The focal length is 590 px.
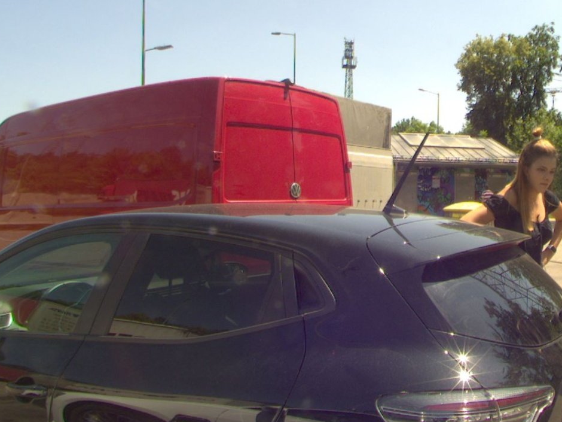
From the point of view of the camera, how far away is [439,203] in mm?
28659

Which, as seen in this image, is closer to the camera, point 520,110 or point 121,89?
point 121,89

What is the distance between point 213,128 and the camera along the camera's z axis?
5.15 metres

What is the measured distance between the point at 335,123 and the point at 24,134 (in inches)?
155

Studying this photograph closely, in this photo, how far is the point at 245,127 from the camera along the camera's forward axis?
5284mm

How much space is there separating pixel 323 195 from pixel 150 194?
5.25 ft

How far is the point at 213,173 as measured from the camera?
5076 mm

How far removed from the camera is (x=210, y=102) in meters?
5.19

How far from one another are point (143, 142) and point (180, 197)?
80 cm

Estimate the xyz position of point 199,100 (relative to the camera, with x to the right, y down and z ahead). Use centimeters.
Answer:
(-68, -93, 530)

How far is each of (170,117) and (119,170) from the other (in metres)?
0.86

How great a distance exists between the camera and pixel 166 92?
5649 millimetres

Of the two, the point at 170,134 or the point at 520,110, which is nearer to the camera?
the point at 170,134

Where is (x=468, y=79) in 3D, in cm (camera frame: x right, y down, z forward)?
(2040, -1379, 6149)

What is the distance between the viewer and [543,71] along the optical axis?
192ft

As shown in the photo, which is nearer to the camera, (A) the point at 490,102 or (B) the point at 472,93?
(A) the point at 490,102

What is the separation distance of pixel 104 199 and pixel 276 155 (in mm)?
1872

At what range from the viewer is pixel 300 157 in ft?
18.7

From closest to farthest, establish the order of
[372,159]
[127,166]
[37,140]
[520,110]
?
1. [127,166]
2. [37,140]
3. [372,159]
4. [520,110]

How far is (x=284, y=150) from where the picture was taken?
555 cm

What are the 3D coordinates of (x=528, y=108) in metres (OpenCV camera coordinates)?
(25.62, -10.27, 57.58)

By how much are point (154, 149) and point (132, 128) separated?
1.53 ft

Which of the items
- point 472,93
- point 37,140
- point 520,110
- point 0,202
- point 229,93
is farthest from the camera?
point 472,93
